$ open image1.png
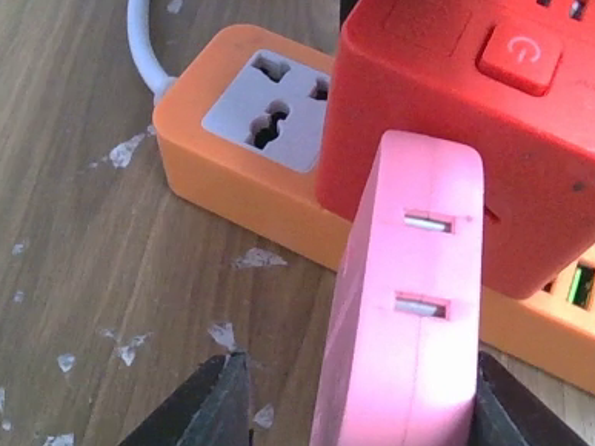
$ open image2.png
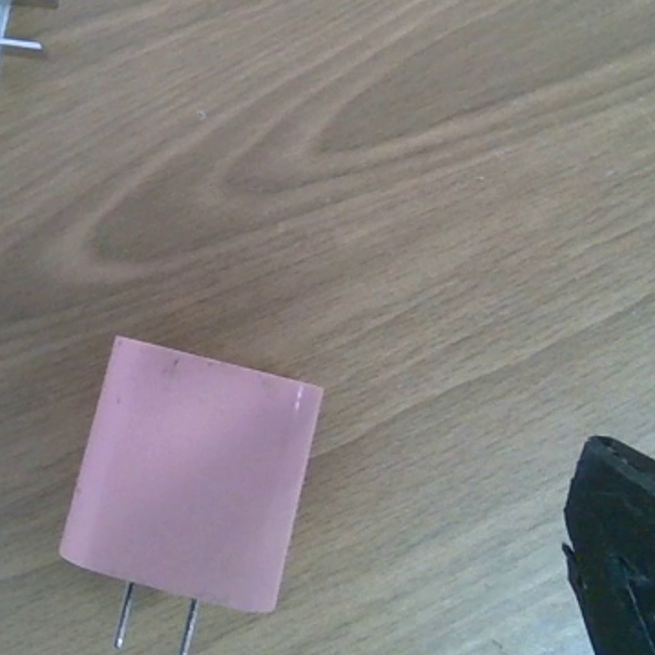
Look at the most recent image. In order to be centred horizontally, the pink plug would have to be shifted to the right.
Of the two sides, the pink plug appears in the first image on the right.
